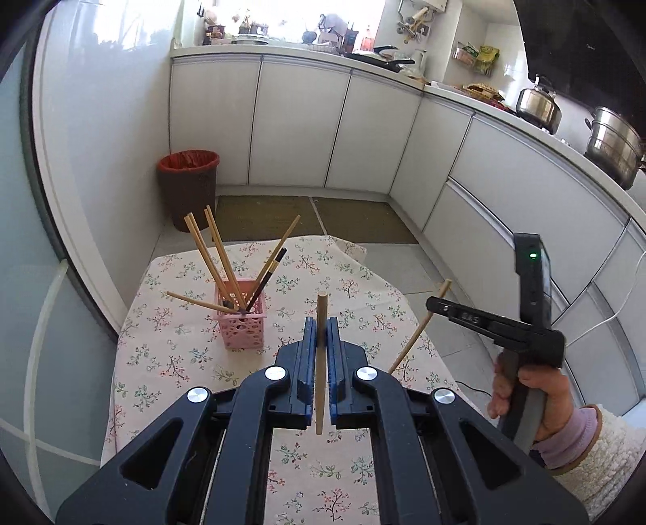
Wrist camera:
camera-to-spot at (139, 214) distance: 0.68 m
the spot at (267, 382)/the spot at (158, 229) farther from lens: the spot at (158, 229)
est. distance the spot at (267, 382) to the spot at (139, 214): 0.90 m
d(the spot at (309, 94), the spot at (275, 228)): 0.64 m
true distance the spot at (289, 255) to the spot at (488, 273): 0.72 m
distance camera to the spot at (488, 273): 0.78 m
